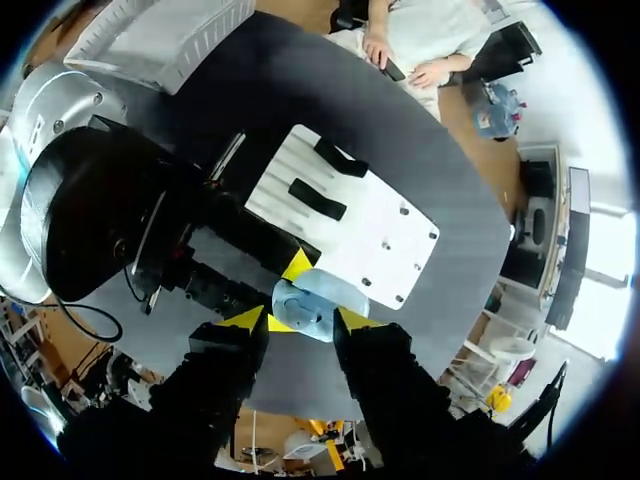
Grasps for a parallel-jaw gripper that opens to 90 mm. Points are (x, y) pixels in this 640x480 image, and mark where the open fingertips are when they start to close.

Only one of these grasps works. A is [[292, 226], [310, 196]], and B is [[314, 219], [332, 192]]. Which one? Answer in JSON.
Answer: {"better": "B", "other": "finger_hits_object"}

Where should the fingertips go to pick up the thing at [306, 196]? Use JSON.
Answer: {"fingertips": [[304, 214], [321, 185]]}

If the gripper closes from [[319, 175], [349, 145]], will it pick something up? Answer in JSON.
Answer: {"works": true}

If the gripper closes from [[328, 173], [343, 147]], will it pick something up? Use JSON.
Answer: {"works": true}

